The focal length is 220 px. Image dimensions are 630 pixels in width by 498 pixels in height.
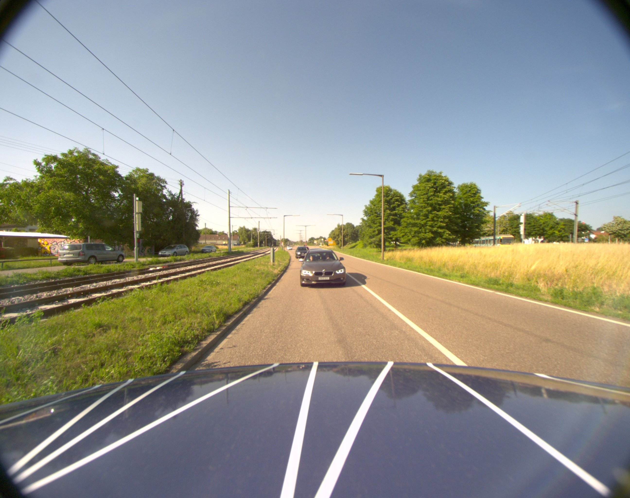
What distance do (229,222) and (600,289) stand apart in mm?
36445

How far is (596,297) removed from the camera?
5.60 metres

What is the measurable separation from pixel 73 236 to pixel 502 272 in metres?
45.1

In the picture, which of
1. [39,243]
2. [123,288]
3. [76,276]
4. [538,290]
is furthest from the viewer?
[39,243]

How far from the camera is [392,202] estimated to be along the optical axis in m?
33.9

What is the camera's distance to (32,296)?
6760 millimetres

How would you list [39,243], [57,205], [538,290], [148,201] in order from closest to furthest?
1. [538,290]
2. [57,205]
3. [148,201]
4. [39,243]

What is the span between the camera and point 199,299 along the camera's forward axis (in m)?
5.88

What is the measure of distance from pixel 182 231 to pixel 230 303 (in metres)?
33.9

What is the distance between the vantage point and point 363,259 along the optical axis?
26.8 metres

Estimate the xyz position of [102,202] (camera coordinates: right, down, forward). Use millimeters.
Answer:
(-28620, -6534, 29586)

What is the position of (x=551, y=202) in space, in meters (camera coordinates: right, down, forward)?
(33.07, -6.85, 31.12)

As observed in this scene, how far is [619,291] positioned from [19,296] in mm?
16572

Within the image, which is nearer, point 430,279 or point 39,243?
point 430,279

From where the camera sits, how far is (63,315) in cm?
471

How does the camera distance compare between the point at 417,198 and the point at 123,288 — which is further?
the point at 417,198

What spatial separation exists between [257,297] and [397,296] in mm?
4442

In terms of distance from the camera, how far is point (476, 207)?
32.1 m

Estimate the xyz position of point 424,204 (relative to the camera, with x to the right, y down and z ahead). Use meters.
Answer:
(13.14, -5.65, 26.90)

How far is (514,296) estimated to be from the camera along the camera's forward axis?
6.72 meters

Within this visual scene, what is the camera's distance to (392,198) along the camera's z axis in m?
35.4

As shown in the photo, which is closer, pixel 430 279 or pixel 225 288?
pixel 225 288

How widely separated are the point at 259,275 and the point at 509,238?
206ft
